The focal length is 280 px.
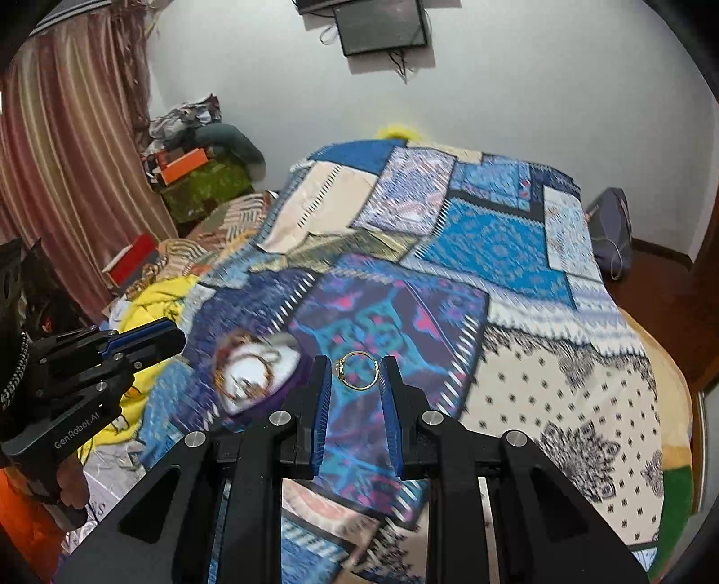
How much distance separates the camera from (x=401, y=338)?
0.260m

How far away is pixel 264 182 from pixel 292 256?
1.475m

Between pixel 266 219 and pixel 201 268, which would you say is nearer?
pixel 266 219

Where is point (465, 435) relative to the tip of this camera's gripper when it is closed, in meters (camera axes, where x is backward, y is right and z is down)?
(0.062, 0.032, 0.003)

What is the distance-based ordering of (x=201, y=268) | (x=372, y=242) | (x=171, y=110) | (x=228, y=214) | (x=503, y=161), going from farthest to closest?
(x=171, y=110)
(x=228, y=214)
(x=201, y=268)
(x=503, y=161)
(x=372, y=242)

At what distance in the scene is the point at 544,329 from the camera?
9.58 inches

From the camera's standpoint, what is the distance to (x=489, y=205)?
0.521 metres

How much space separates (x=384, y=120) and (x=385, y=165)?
0.782m

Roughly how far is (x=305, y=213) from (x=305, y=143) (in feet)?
3.612

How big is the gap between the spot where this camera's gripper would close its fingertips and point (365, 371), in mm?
127

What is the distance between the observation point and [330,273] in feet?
1.150

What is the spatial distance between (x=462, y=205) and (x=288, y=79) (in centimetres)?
129.4

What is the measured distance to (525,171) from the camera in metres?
0.529

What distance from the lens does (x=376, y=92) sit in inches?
42.78

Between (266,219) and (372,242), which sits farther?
(266,219)

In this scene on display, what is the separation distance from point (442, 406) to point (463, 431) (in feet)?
0.546

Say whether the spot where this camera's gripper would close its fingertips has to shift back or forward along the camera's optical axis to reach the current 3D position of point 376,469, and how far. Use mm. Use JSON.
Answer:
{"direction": "forward", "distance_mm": 67}

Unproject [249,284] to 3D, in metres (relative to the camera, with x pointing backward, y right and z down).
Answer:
(-0.385, -0.147, -0.018)

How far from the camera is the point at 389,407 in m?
0.091

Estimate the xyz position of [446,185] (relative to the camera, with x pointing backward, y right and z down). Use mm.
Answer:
(-563, 216, -251)

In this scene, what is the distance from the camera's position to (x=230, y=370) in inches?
10.10

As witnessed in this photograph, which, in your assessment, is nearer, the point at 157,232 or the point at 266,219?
the point at 266,219

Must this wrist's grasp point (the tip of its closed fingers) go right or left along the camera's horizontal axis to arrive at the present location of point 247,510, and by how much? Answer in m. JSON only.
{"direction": "left", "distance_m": 0.023}

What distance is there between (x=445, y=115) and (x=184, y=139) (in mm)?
1404

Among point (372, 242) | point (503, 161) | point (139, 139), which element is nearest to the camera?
point (372, 242)

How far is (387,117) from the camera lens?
117.3 cm

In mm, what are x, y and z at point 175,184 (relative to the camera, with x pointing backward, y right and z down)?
(-1299, -1028, -662)
